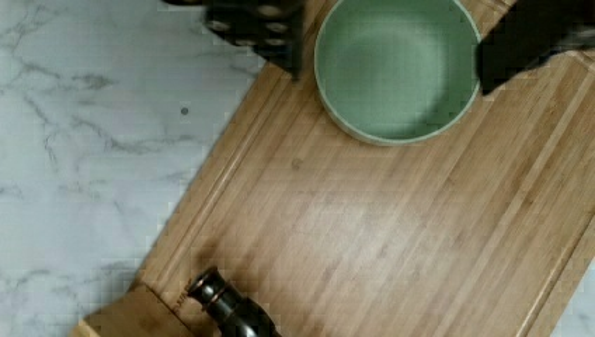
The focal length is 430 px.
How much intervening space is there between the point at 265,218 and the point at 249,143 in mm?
61

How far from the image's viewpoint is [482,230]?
0.34 meters

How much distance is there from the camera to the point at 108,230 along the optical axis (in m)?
0.36

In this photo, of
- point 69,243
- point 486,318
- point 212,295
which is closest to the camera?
point 212,295

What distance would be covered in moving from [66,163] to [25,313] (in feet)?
0.42

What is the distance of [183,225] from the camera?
1.126ft

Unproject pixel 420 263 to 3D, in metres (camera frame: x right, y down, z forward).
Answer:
(0.091, 0.077, 0.338)

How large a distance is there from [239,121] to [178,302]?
0.15 m

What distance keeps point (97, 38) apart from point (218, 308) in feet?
0.84

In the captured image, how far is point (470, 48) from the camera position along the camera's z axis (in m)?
0.30

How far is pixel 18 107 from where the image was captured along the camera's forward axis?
0.37m

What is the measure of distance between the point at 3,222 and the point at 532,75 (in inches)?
17.71

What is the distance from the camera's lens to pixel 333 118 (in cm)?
31.1

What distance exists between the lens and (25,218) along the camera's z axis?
1.189 feet

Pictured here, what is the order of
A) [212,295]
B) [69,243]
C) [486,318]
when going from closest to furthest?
[212,295] → [486,318] → [69,243]

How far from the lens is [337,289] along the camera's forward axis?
0.34m

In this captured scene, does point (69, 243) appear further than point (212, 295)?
Yes

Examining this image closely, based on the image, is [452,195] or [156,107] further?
[156,107]

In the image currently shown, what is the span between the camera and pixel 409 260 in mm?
338

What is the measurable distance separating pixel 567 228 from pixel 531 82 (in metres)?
0.12

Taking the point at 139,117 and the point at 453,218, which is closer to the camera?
the point at 453,218

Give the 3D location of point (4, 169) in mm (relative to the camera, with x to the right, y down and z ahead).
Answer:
(-252, 4, 365)

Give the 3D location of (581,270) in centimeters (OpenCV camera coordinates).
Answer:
(21.6, 8.2, 33.7)
